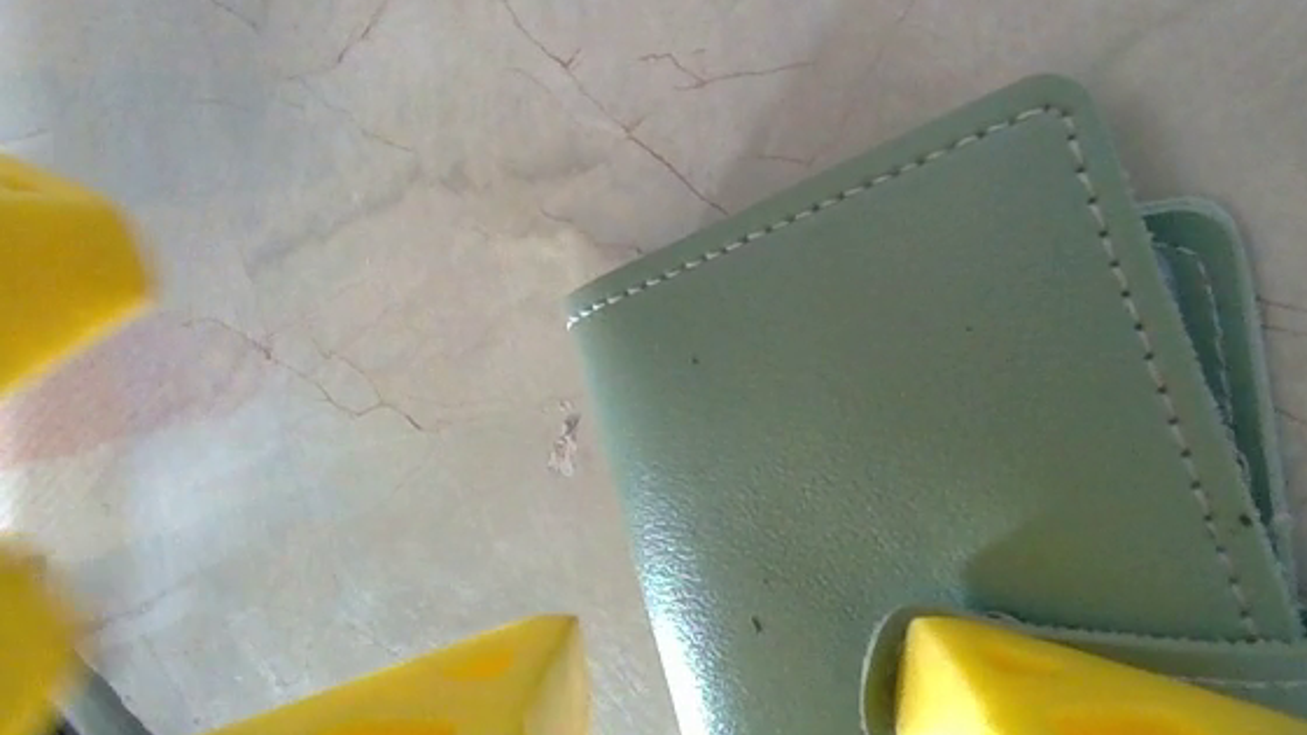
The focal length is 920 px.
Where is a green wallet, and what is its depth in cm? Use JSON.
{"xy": [946, 381], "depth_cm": 8.8}
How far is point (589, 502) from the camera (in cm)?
14.7
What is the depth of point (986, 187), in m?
0.09
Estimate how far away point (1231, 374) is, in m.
0.09
